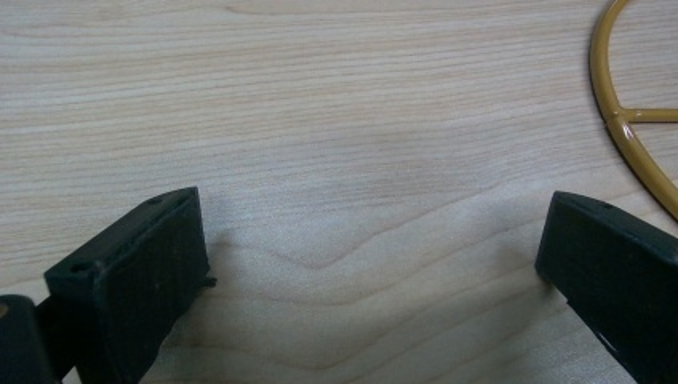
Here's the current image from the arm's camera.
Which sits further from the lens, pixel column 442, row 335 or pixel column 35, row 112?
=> pixel column 35, row 112
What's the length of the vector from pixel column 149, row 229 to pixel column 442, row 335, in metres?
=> 0.098
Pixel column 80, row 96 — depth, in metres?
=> 0.146
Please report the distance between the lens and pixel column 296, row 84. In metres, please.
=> 0.153
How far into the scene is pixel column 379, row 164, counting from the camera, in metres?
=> 0.141
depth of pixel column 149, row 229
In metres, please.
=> 0.070
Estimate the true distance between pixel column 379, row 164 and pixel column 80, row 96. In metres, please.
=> 0.129
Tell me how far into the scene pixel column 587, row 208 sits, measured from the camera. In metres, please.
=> 0.082
